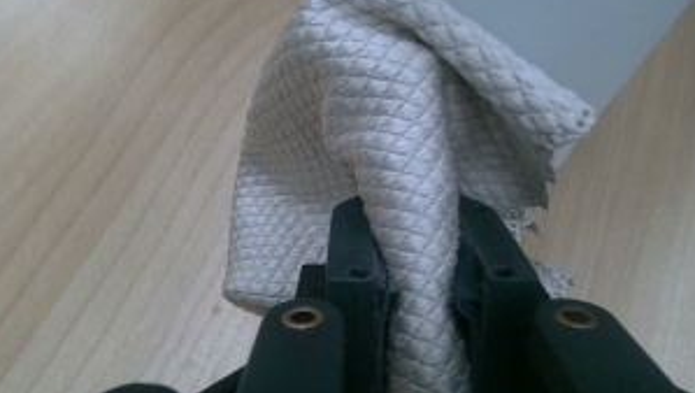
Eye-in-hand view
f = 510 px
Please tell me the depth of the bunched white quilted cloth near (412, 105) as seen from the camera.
It's 0.086 m away.
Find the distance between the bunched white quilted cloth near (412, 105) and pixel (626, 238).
Around 0.123 m.
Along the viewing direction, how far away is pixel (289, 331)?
It's about 0.067 m away.
